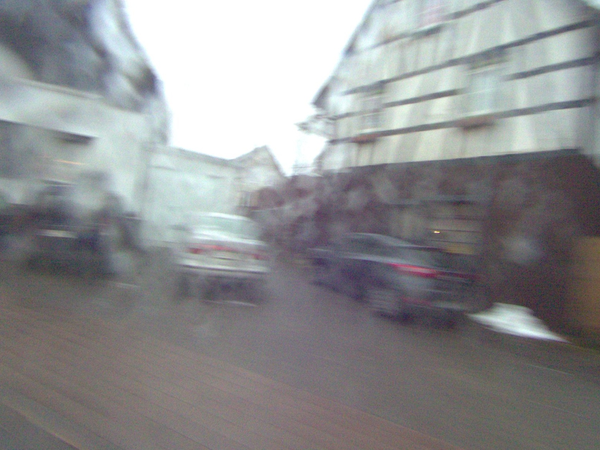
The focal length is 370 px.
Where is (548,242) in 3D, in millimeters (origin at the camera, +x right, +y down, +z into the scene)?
(4747, 324, 7135)

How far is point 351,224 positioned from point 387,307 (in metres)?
4.63

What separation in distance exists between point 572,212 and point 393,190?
13.2ft

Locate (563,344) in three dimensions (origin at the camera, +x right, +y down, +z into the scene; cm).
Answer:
(452, 197, 637)

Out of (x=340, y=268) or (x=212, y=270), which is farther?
(x=340, y=268)

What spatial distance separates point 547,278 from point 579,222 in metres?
1.13

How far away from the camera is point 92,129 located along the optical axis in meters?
11.1

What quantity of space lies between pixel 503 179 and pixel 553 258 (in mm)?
1853

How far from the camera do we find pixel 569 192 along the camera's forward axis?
23.0 feet

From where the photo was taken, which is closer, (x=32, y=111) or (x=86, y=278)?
(x=86, y=278)

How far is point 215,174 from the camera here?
12354 millimetres

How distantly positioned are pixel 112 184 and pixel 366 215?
7701 millimetres

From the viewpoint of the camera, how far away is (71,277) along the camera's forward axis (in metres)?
6.85

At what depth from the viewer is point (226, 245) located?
6489 mm

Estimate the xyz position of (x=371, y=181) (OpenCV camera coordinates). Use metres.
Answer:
(2.02, -1.20, 10.60)

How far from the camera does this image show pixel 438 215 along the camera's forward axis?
30.4 ft

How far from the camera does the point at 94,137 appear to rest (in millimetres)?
11069

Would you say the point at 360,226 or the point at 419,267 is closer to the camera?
the point at 419,267

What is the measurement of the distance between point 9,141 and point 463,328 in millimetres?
12240

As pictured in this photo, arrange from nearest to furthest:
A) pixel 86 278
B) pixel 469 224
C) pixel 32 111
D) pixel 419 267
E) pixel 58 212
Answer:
pixel 419 267 → pixel 86 278 → pixel 58 212 → pixel 469 224 → pixel 32 111

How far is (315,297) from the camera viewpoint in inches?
309

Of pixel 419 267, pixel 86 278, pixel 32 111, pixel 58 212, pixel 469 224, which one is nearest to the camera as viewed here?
pixel 419 267

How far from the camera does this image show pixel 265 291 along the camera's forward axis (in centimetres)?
664
